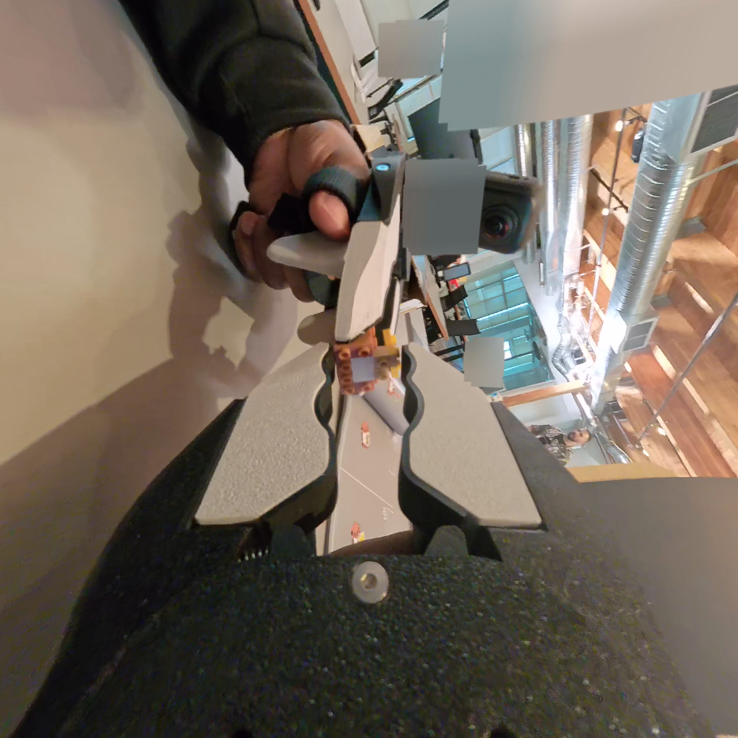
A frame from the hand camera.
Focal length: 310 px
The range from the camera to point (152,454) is 13.2 cm.
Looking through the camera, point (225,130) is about 20.8 cm away.
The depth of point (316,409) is 9.2 cm.
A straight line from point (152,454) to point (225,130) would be 21.1 cm long.
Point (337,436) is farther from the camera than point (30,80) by 14.3 cm.
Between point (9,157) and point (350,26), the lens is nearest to point (9,157).
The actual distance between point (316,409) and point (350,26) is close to 700.0 cm.
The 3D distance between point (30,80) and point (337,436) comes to 25.8 cm.
